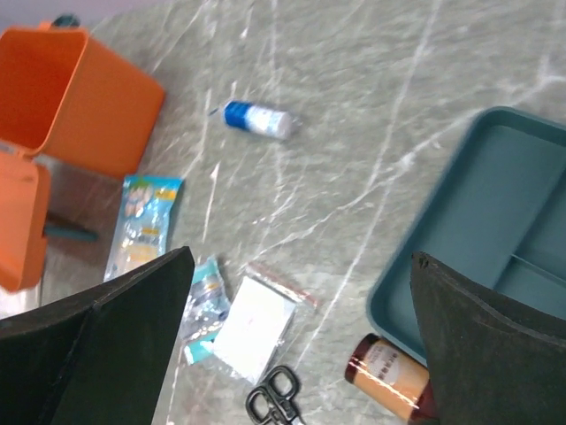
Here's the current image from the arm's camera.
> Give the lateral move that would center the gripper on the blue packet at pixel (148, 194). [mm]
208 millimeters to the left.
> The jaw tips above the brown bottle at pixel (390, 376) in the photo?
Yes.
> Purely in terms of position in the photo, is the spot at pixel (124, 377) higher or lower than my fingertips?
Lower.
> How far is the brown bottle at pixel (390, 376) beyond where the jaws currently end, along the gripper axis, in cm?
1.0 centimeters.
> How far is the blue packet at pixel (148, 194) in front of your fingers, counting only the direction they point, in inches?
9.9 inches.
